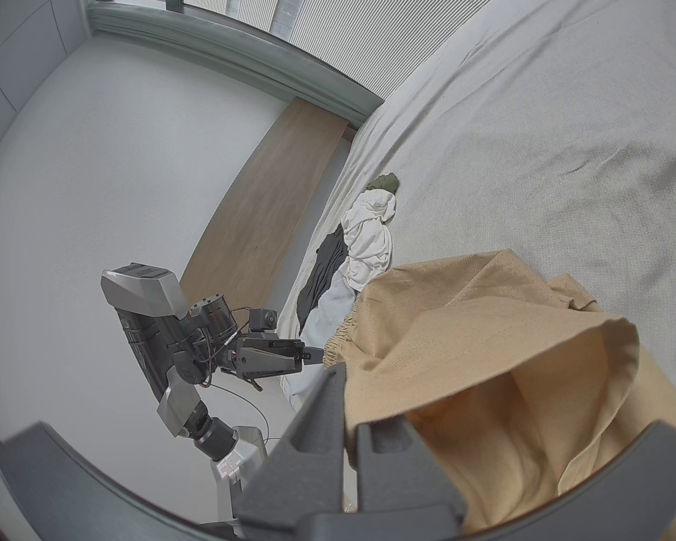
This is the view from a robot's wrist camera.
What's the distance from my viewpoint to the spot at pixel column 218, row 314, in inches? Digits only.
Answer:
12.1
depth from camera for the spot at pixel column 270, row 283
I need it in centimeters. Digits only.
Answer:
101.7
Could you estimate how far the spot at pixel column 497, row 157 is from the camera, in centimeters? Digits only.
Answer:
24.4
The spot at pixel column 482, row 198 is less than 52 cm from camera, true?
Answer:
yes
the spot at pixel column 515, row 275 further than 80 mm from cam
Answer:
yes
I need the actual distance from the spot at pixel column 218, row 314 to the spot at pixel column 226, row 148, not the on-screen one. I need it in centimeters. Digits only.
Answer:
114.0
